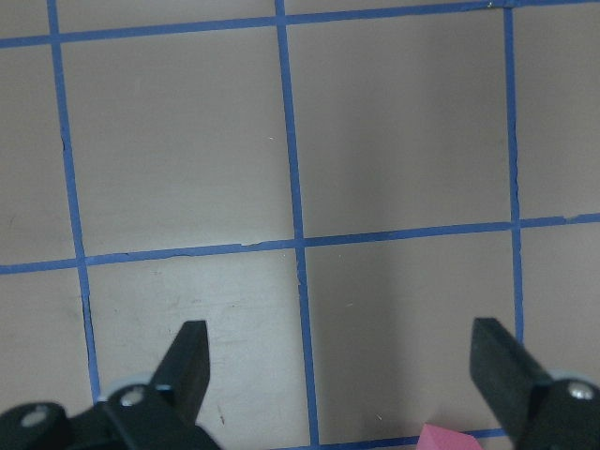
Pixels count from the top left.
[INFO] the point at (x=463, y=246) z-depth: 48.7 centimetres
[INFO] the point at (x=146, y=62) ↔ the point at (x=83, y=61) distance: 6.7 centimetres
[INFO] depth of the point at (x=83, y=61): 46.4 centimetres
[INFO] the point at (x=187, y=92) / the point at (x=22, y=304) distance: 29.7 centimetres
